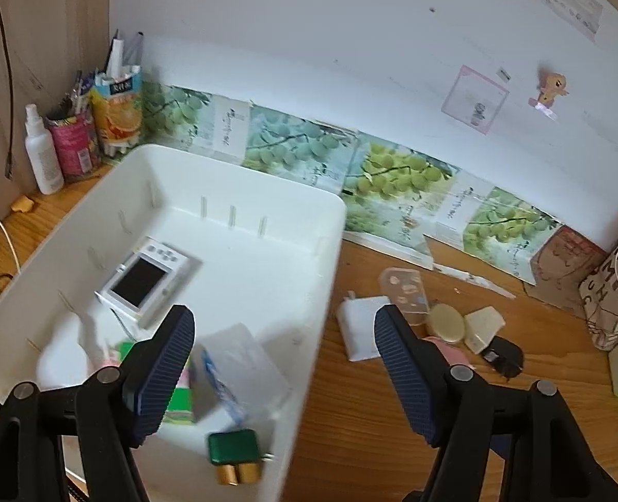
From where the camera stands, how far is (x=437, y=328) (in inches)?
13.00

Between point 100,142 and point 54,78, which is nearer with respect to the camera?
point 54,78

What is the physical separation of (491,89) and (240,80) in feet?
1.096

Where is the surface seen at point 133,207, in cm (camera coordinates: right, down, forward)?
(-20.5, -4.8, 33.0)

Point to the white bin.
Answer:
(322,255)

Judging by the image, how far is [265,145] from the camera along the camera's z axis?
0.450 meters

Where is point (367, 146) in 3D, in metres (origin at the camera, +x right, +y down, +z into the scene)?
(0.082, -0.141, 0.414)

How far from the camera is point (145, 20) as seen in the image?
12.95 inches

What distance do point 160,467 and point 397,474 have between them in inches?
8.04

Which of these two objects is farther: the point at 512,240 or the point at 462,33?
the point at 512,240

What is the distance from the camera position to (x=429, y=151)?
394 mm

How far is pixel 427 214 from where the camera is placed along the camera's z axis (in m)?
0.468

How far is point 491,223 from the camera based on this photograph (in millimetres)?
446

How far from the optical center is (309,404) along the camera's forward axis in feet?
0.865

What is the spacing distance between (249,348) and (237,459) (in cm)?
8.7

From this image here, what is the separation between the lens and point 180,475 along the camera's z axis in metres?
0.193

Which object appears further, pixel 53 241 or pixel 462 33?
pixel 462 33

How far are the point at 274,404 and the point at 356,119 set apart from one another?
35.0 cm
